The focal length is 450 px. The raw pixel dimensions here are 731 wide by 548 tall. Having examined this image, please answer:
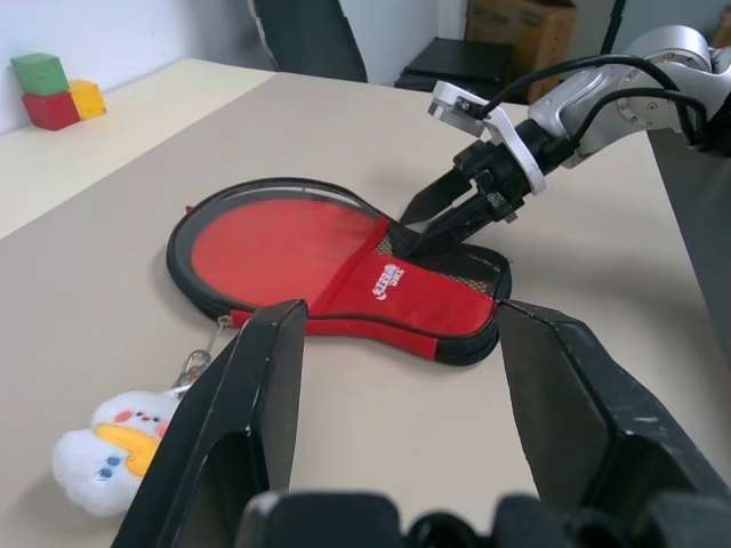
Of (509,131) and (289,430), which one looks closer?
(289,430)

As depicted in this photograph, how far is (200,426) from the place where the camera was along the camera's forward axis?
2.41 inches

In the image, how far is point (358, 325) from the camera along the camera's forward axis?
0.987 feet

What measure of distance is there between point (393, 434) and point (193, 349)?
0.477 feet

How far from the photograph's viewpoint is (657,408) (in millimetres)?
64

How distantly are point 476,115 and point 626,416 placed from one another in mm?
301

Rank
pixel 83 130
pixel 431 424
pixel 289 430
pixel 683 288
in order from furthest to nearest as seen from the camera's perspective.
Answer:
pixel 83 130 > pixel 683 288 > pixel 431 424 > pixel 289 430

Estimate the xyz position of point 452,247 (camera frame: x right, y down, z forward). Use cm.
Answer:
(7.1, -2.6, 36.6)

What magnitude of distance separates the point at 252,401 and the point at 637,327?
342 mm

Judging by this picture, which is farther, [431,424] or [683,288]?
[683,288]

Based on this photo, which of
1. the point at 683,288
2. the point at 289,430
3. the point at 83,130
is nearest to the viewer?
the point at 289,430

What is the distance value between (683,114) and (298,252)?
29.2 cm

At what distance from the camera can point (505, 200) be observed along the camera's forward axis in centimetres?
33.7

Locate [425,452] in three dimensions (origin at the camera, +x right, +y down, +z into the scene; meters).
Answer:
(0.033, 0.095, 0.246)

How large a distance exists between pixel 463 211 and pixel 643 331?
0.517 ft

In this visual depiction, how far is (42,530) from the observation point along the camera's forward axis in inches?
8.36

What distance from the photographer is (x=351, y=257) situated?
1.182 ft

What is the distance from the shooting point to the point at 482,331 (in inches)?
11.75

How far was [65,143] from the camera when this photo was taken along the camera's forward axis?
1.831 feet

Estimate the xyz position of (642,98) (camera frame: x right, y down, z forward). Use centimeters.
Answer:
(19.0, -12.5, 30.5)

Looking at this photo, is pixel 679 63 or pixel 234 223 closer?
pixel 679 63

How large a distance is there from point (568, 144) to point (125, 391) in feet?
1.142

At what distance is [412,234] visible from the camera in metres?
0.385
